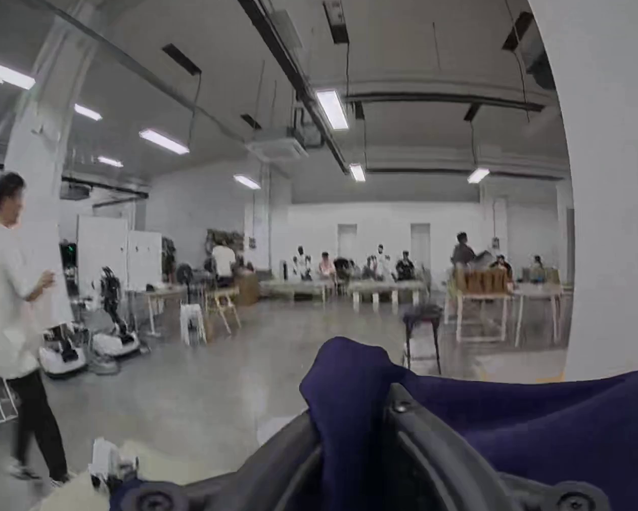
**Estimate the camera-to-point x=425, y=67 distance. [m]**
Roughly 4.74m

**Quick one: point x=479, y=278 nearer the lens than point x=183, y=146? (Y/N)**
Y

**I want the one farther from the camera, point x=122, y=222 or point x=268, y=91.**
Point x=268, y=91

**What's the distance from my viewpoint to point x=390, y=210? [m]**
Roughly 7.29m

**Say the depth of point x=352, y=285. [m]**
Roughly 7.00m

